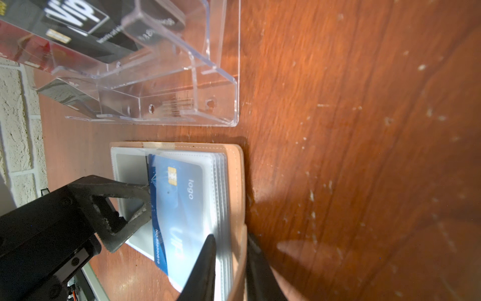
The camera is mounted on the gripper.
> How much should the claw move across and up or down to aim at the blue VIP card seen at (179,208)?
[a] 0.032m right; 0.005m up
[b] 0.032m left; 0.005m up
b
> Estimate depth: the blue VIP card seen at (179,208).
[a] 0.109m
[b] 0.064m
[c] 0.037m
a
